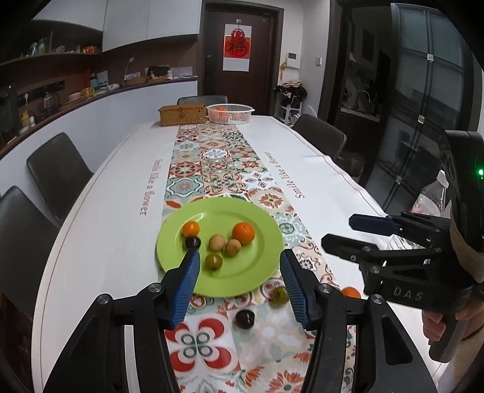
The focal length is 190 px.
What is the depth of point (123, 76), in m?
1.39
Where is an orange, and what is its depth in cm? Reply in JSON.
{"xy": [242, 231], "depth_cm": 30.8}
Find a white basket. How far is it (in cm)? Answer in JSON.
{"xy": [237, 113], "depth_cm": 86.4}
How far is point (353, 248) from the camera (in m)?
0.12
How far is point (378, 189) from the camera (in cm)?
122.4
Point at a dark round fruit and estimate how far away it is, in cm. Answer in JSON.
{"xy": [244, 318], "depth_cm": 20.9}
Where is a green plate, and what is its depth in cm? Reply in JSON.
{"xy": [244, 272], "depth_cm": 27.3}
